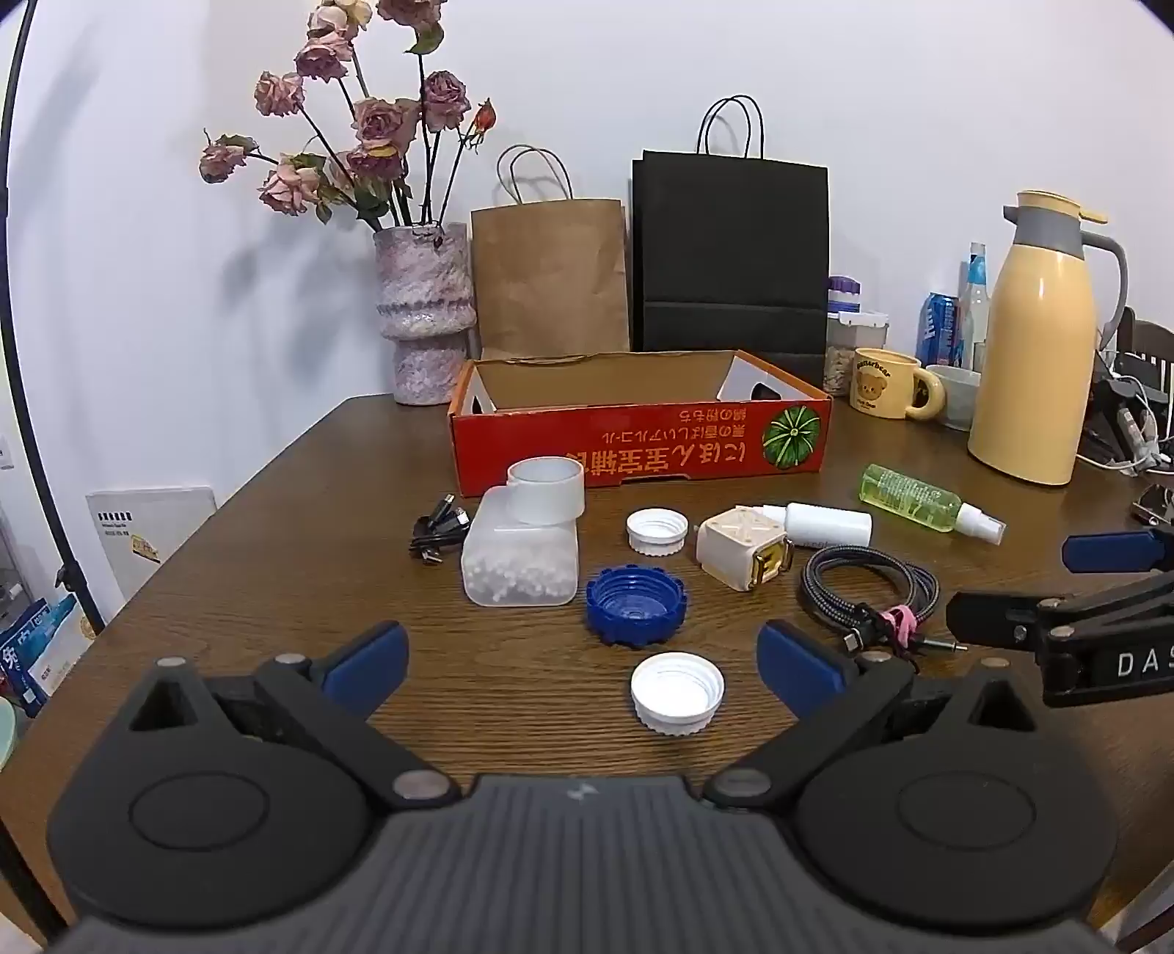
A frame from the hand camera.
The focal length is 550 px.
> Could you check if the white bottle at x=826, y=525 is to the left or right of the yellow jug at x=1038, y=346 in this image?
Left
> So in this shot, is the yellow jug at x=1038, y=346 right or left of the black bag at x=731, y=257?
Right
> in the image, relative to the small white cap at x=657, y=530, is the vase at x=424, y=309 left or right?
Left
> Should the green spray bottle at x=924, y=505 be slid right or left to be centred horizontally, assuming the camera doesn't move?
Left
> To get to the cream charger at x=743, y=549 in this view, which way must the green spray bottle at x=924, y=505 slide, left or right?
Left
